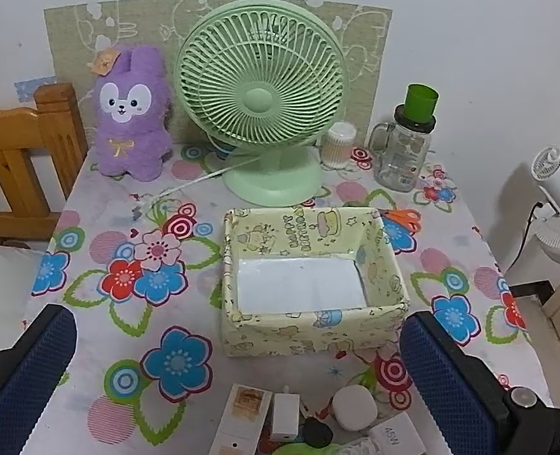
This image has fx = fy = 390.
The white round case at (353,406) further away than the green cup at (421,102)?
Nope

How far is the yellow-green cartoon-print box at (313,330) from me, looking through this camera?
I'd say 398 millimetres.

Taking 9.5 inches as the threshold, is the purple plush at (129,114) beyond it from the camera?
Yep

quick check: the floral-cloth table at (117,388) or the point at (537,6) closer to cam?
The floral-cloth table at (117,388) is closest.

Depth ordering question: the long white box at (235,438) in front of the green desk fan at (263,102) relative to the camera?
Yep

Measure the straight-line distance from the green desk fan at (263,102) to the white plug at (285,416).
That's roughly 348 millimetres.

